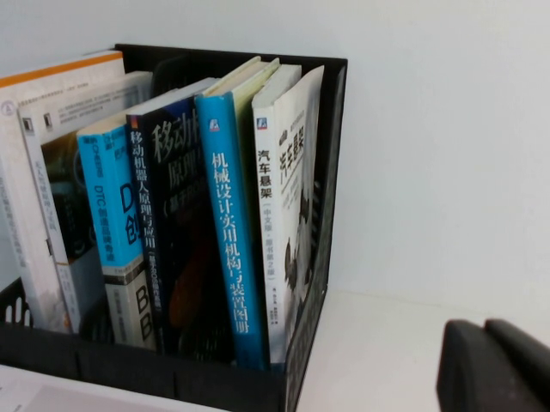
- farther item, the surface at <422, 245> vs the surface at <463, 336>: The surface at <422, 245>.
- farther item, the surface at <392, 233> vs the surface at <273, 364>: The surface at <392, 233>.
- farther item, the surface at <275, 293> vs the surface at <448, 318>: The surface at <448, 318>.
- the surface at <422, 245> distance from the surface at <146, 215>: 32 centimetres.
- direct distance the surface at <463, 336>–the surface at <273, 364>: 30 centimetres.
- point-to-point distance the surface at <448, 318>–the surface at <275, 293>: 31 centimetres.
- distance camera to the surface at <146, 215>: 42 centimetres.
